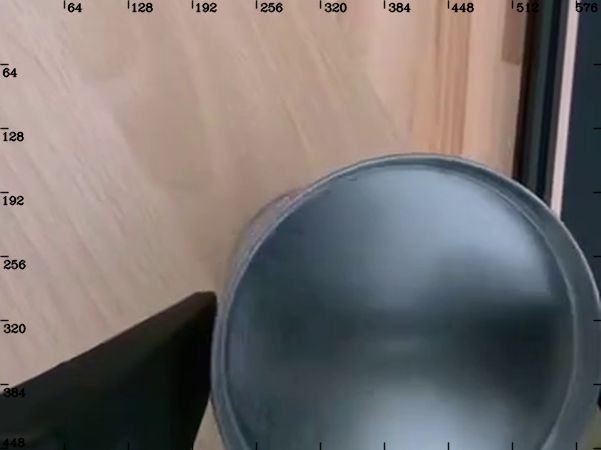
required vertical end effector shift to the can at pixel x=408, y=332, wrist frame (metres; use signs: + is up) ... -0.004
